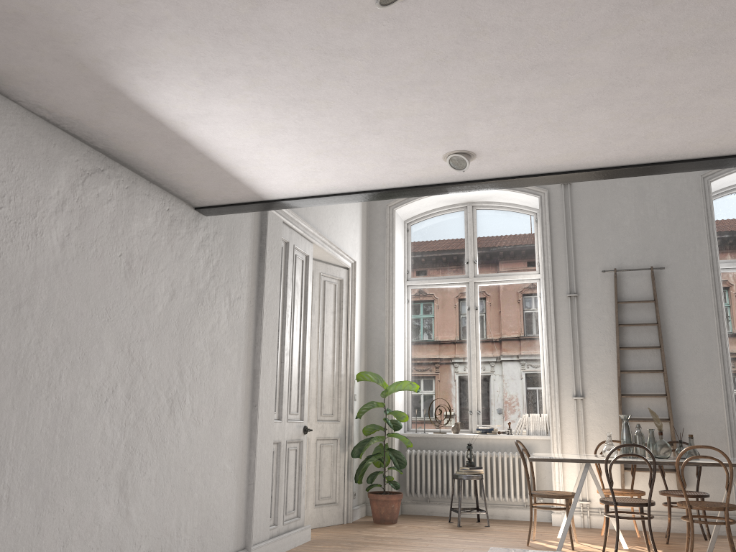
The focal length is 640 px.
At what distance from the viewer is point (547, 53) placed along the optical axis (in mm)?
2468

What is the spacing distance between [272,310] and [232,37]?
10.6ft

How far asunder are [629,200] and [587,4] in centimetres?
566

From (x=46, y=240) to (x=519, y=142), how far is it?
2.37 meters

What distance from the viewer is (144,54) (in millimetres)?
2507

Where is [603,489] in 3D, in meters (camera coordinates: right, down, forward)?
(2.30, 2.04, 6.23)

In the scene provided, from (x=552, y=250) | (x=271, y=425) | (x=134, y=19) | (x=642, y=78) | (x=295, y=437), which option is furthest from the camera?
(x=552, y=250)

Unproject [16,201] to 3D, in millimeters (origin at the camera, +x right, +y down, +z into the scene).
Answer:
(-1592, -362, 2891)

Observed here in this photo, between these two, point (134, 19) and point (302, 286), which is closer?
point (134, 19)

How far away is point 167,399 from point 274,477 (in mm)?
1761

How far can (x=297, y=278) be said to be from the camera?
238 inches

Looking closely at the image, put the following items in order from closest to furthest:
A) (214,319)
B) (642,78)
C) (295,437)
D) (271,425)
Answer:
(642,78) → (214,319) → (271,425) → (295,437)

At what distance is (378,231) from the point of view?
8201 millimetres

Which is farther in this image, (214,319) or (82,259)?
(214,319)

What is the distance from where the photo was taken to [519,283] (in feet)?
26.4

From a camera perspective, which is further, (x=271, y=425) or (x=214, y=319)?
(x=271, y=425)

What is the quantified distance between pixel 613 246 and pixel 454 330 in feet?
7.11

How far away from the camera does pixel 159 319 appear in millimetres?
3874

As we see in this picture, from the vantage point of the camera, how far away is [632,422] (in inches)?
270

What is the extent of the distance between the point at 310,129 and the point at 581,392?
16.8 feet

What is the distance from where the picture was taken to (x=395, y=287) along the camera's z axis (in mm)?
7992

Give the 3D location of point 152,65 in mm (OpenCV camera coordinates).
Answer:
(-875, -877, 2581)

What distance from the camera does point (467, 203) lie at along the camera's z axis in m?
8.41
